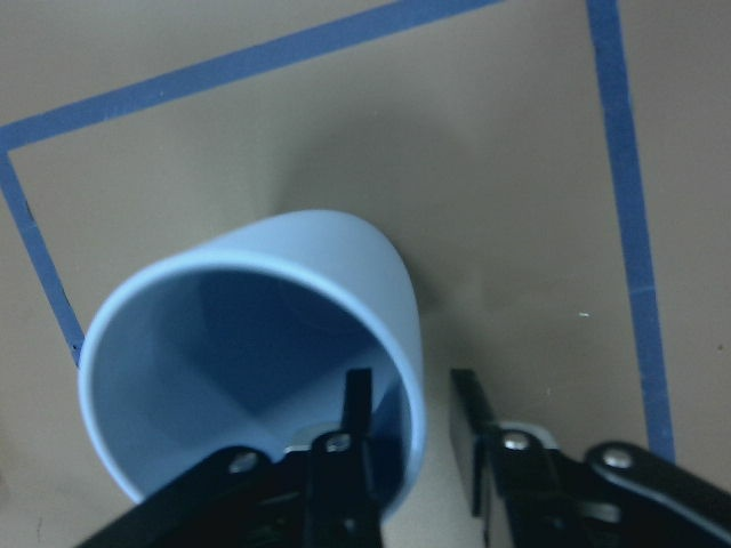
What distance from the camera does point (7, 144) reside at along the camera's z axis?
217 millimetres

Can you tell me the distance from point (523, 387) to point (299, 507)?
136 millimetres

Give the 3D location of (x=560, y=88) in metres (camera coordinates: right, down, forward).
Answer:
(0.064, -0.064, 0.185)

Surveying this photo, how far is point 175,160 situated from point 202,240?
1.30 inches

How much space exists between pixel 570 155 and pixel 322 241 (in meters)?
0.104

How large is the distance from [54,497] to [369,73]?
258mm

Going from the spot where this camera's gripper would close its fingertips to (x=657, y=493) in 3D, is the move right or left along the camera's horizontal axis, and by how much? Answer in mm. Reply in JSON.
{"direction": "right", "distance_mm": 39}

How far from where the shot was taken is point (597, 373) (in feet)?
0.701

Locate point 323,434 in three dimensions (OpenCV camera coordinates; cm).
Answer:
(-1.1, 3.6, 11.8)

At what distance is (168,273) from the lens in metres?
0.135

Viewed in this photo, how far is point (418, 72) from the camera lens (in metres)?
0.190

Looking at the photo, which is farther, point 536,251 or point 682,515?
point 536,251

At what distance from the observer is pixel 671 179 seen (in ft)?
0.621

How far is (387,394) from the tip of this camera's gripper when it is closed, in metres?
0.008

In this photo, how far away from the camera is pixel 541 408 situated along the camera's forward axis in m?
0.221

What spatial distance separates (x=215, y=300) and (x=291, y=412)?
0.152 ft

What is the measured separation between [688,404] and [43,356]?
0.918ft

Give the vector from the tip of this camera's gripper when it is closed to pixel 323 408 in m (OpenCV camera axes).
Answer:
(-0.029, 0.008, 0.022)

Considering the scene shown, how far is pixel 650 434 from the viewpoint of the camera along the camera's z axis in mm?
219

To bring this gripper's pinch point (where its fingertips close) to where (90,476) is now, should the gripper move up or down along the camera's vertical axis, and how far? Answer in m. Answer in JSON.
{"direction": "down", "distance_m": 0.063}

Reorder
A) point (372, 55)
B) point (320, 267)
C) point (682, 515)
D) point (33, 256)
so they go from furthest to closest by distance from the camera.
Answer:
1. point (33, 256)
2. point (372, 55)
3. point (320, 267)
4. point (682, 515)

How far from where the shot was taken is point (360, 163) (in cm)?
20.1

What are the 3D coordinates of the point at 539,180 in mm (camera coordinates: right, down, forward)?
(60, -33, 195)

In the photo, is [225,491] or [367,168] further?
[367,168]

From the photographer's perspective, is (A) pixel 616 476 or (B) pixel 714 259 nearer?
(A) pixel 616 476

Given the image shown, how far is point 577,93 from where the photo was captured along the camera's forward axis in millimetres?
185

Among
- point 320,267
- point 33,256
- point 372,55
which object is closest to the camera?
point 320,267
